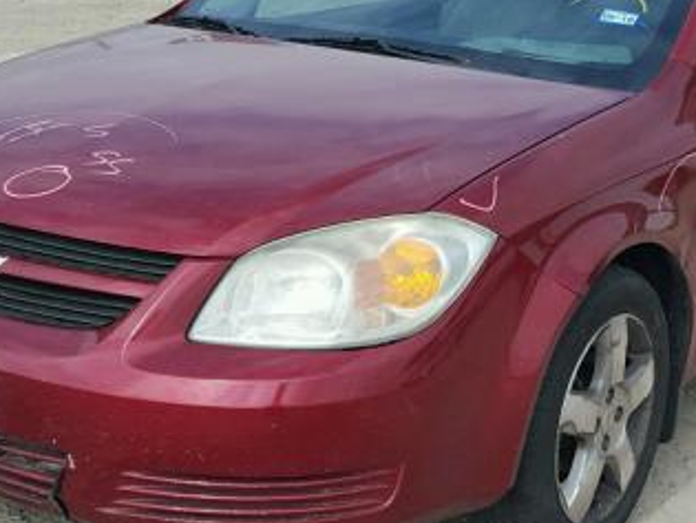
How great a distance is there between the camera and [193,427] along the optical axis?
2.45m

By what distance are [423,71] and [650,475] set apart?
1257 millimetres

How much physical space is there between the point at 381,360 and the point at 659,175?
0.97 meters

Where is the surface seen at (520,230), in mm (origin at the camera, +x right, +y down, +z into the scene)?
(342, -61, 2696)

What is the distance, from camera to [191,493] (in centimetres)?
253

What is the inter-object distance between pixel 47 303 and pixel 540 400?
3.26 feet

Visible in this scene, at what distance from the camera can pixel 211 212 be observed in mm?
2589

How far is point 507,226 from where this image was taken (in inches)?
105

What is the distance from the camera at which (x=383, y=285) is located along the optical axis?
254 cm

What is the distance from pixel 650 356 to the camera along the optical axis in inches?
125

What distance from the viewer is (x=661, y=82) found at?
128 inches

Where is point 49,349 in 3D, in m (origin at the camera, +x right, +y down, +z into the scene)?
(-0.54, 0.16, 2.54)

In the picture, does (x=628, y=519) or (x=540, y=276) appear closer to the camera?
(x=540, y=276)

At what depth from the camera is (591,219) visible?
2.87 m

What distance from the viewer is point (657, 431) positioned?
3.29 metres

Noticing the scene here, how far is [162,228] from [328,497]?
1.93 ft

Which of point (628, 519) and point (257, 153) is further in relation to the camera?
point (628, 519)

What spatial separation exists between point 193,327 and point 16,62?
4.74 ft

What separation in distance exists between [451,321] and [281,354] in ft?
1.08

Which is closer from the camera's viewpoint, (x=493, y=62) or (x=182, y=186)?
(x=182, y=186)

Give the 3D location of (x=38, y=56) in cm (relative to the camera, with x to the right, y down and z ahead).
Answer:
(-82, -55, 370)
